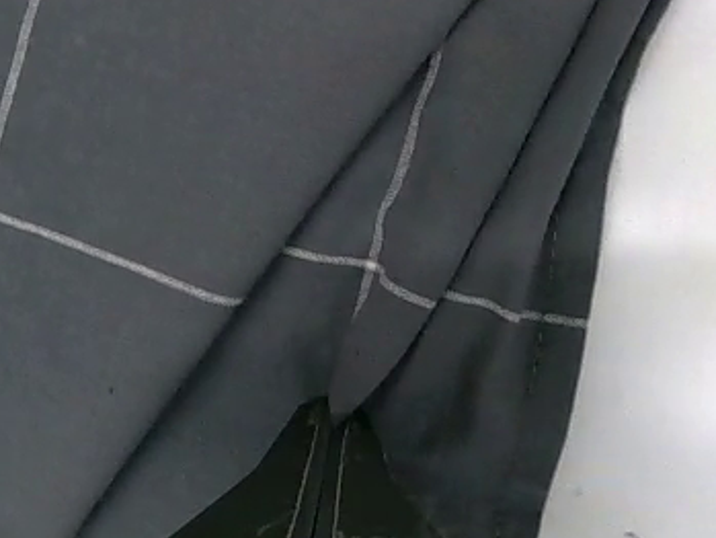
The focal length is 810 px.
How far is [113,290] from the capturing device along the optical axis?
147mm

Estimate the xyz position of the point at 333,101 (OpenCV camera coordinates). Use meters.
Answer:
(-0.004, -0.028, 0.140)

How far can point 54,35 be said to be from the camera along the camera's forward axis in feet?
0.487

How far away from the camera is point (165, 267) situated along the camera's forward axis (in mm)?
145

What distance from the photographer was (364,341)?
0.141m

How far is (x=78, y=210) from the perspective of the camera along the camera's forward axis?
5.84 inches

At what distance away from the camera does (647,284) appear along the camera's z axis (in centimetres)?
15.1

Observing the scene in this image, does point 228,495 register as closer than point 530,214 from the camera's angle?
Yes

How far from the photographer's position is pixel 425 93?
0.466 feet

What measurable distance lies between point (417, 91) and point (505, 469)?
6.9 cm

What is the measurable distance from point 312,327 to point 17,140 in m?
0.065

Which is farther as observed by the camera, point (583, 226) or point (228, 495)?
point (583, 226)

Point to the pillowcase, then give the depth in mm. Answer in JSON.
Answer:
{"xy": [117, 146], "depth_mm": 147}

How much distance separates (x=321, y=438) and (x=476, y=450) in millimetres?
36

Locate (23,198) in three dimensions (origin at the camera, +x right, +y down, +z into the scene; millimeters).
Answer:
(-62, -13, 150)

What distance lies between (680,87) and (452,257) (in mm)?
51

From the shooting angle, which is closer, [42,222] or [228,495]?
[228,495]

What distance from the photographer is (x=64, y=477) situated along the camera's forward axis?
5.99 inches
